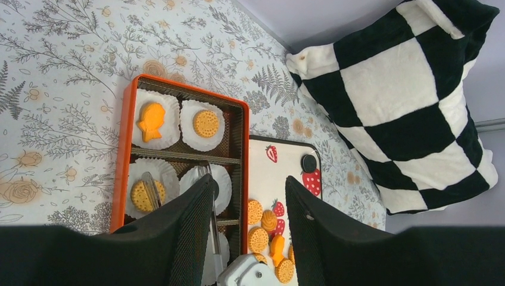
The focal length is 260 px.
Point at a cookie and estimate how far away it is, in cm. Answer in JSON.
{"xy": [258, 235], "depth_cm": 49.9}
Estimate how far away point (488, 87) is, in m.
0.67
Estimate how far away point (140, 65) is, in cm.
40.8
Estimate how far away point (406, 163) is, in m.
0.66
